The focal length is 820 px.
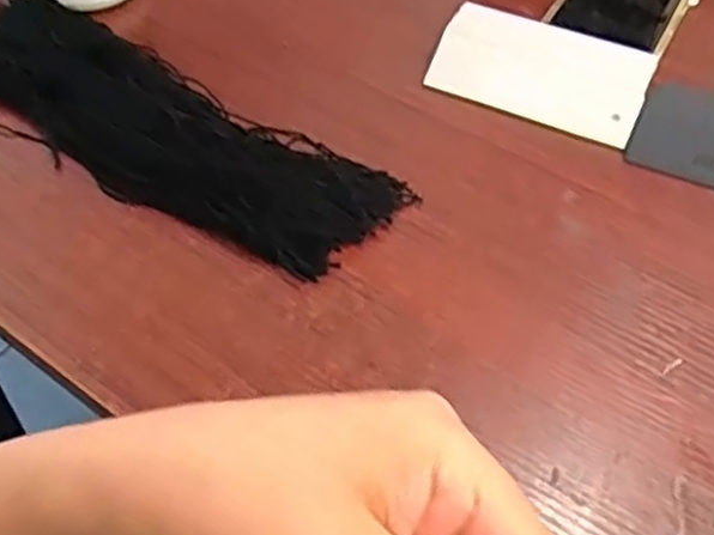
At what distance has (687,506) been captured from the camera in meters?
0.315

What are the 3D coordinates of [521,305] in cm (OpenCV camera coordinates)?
(7.7, 1.8, 38.4)

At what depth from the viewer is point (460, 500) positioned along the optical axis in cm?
18.2

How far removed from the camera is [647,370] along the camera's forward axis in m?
0.359

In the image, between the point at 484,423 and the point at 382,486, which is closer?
the point at 382,486

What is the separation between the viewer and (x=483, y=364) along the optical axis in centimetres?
35.9

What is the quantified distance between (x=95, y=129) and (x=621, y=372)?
0.301 m

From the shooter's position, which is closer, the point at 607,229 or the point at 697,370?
the point at 697,370

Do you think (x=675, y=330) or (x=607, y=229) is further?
(x=607, y=229)

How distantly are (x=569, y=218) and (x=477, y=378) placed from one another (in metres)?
0.119

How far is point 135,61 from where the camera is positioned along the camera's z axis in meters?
0.484

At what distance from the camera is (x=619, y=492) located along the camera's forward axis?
0.318 meters

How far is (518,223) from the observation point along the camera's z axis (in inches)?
16.67

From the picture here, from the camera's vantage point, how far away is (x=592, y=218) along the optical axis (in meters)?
0.424

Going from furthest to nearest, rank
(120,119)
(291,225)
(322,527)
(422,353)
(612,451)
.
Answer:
(120,119)
(291,225)
(422,353)
(612,451)
(322,527)

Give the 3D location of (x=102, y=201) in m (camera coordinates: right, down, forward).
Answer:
(-0.133, -0.034, 0.430)

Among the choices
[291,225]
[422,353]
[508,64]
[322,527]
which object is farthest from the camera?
[508,64]

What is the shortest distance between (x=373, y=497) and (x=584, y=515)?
0.535 feet

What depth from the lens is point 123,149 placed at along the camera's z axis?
44.5cm

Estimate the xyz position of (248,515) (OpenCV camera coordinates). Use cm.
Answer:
(-2.2, 5.0, 16.5)

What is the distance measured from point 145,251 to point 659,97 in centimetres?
30.1

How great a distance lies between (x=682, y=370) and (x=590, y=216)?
3.95 inches

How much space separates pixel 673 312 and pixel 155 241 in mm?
253
